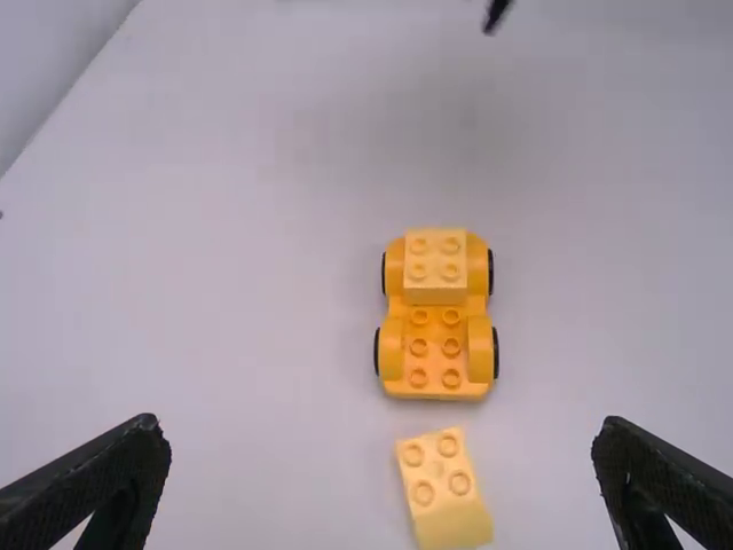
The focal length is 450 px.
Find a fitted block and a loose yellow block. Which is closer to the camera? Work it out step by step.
Fitted block: at (435, 266), depth ≈ 22.8 cm
Loose yellow block: at (444, 487), depth ≈ 19.2 cm
Compare the depths: 19.2 < 22.8
Closer: loose yellow block
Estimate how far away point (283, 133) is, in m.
0.361
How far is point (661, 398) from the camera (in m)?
0.217
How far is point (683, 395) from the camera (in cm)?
21.6
